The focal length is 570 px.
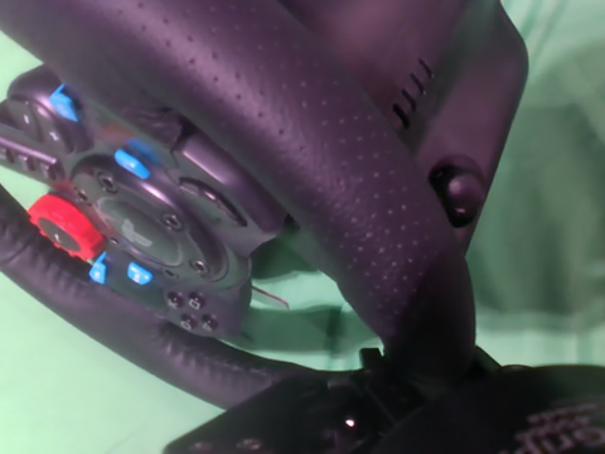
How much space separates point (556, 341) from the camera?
0.419 m

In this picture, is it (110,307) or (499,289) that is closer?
(110,307)

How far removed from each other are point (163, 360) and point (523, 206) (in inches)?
10.40

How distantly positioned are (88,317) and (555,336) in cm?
32.2

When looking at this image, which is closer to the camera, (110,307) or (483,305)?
(110,307)

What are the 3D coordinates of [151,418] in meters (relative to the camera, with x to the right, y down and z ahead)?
(-0.110, 0.140, 0.423)

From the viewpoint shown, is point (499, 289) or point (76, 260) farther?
point (499, 289)

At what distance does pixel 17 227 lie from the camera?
292 mm

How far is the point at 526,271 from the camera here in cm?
41.0

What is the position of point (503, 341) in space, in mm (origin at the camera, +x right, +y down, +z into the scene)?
(150, 85, 420)

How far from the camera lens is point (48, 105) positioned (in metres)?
0.191

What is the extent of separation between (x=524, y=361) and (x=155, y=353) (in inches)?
10.59

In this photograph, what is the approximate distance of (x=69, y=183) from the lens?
22.0 centimetres

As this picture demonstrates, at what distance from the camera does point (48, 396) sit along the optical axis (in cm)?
42.1

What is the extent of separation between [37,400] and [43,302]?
143 millimetres

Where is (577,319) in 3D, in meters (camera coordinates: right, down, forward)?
(0.204, 0.069, 0.416)

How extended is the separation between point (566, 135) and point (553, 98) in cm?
2.7

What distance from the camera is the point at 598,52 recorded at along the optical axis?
37.2 cm

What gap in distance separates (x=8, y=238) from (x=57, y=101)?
5.13 inches

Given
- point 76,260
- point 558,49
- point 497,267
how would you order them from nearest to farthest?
point 76,260, point 558,49, point 497,267

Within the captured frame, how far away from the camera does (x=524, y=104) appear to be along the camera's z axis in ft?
1.271

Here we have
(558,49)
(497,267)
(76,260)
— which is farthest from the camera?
(497,267)

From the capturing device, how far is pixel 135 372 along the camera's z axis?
416 mm
